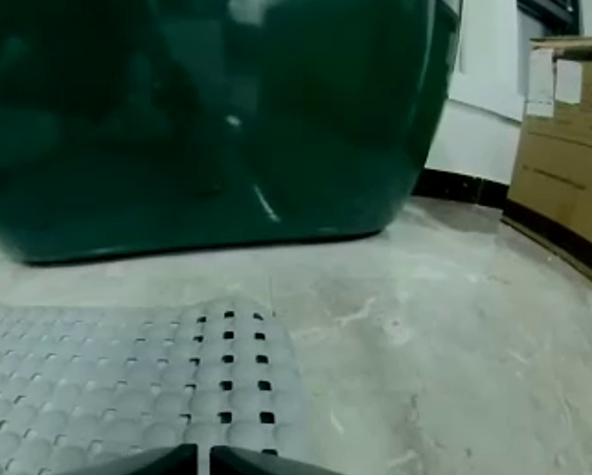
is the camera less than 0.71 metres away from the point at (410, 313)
Yes.

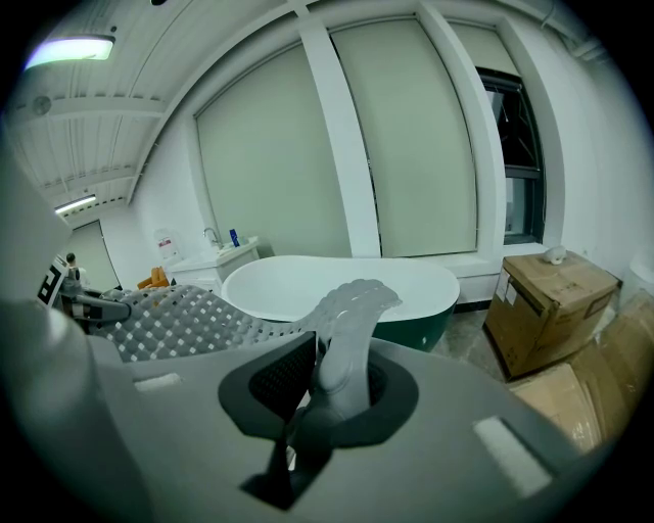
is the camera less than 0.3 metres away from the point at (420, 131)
No.

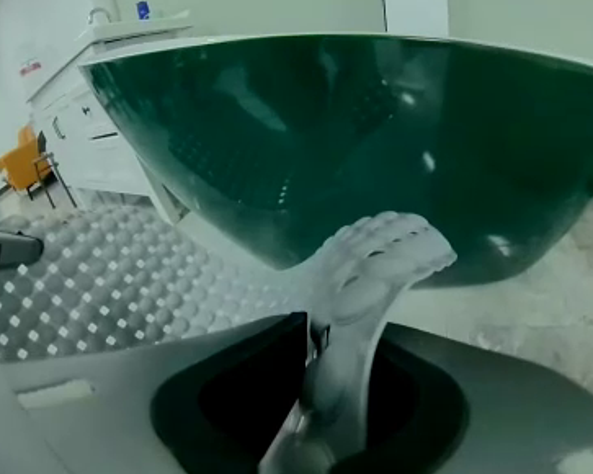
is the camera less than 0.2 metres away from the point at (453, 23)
No.

